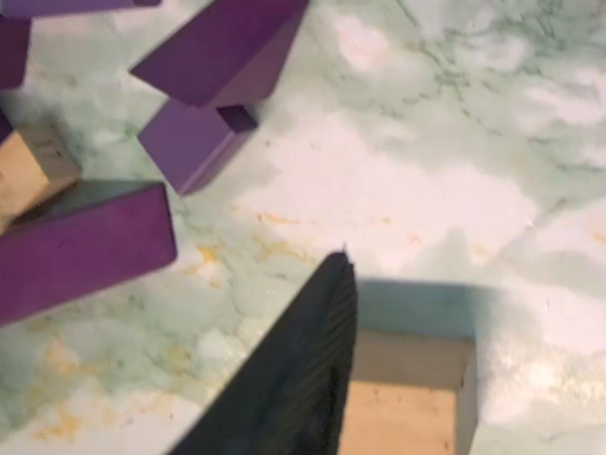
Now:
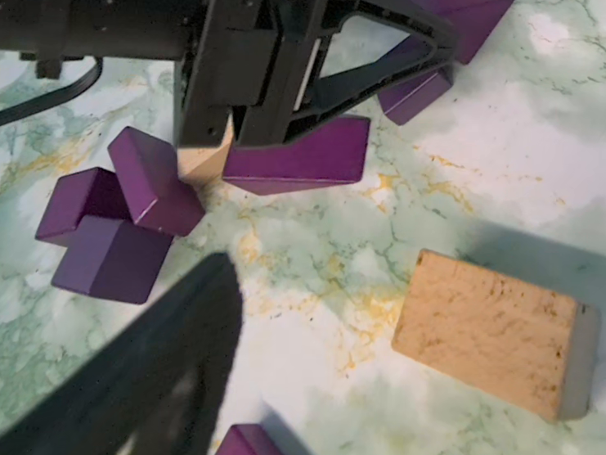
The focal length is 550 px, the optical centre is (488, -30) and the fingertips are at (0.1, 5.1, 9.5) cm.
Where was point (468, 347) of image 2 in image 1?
out of view
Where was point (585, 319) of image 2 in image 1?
[464, 380]
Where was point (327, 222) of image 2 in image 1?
[152, 313]
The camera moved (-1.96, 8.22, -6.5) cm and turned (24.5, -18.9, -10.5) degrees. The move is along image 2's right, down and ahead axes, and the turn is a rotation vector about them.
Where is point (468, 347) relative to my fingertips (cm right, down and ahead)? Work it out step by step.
Same point in image 1: out of view, so can't triangulate
Estimated depth ≈ 16.8 cm
Right of the camera ≈ -0.7 cm
Down from the camera ≈ 10.8 cm
Offset = (right, down, depth) - fingertips = (-0.7, 10.8, 16.8) - (0.1, 5.1, 9.5) = (-0.8, 5.7, 7.3) cm
Between the fingers? no
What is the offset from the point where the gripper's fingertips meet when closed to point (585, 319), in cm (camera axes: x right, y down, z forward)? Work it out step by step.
Same point in image 1: (464, 380)
Lens distortion: small
Without the rotation = (464, 380) rotated by (-24.5, 18.9, 10.5) degrees = (537, 986)
Parallax in y = 986 - 319 = 667 px
Pixels from centre = 986 - (-30) = 1016 px
Depth = (focal length * move down - pixels from centre * move ahead) / parallax = (550 * 8.22 - 1016 * (-6.5)) / 667 = (4521 - (-6604)) / 667 = 11125 / 667 = 16.7 cm
Right of the camera ≈ 2.9 cm
Down from the camera ≈ 10.0 cm
Offset = (right, down, depth) - fingertips = (2.9, 10.0, 16.7) - (0.1, 5.1, 9.5) = (2.8, 4.9, 7.2) cm
Between the fingers? no
